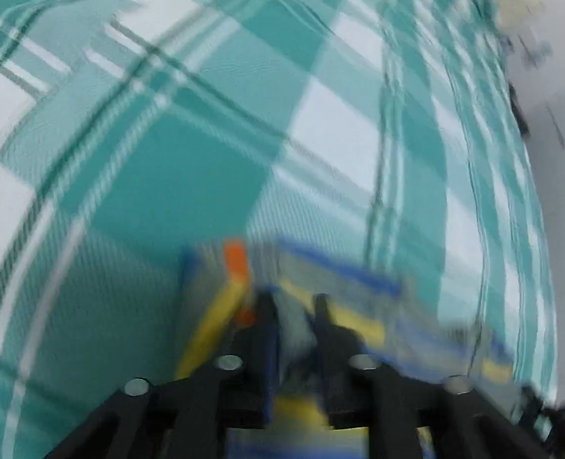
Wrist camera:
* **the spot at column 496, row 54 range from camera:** 88.7 cm.
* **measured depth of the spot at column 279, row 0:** 23.0 cm.
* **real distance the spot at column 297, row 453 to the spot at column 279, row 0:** 34.6 cm.
